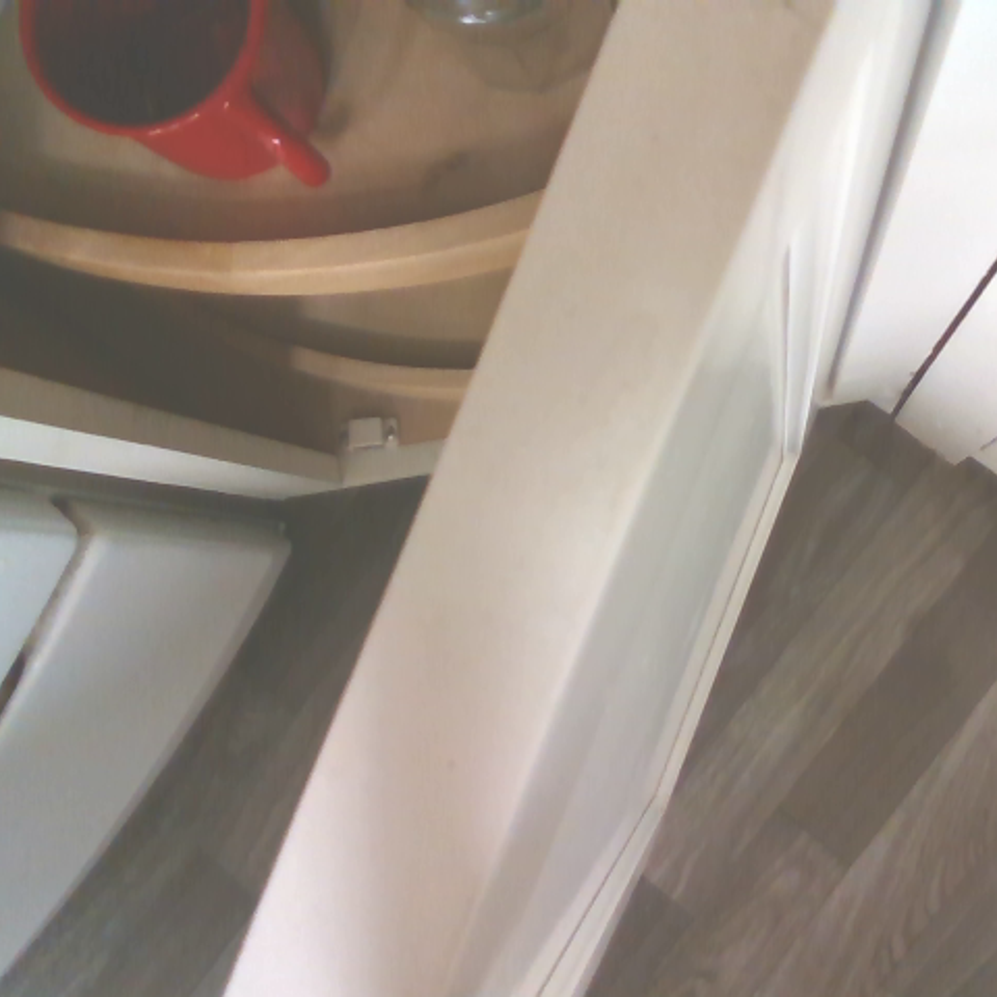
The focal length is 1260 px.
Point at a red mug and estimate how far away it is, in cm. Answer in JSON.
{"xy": [133, 63], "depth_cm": 49.7}
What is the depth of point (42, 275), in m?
0.750
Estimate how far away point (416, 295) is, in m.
0.805
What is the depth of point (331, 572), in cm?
94.3
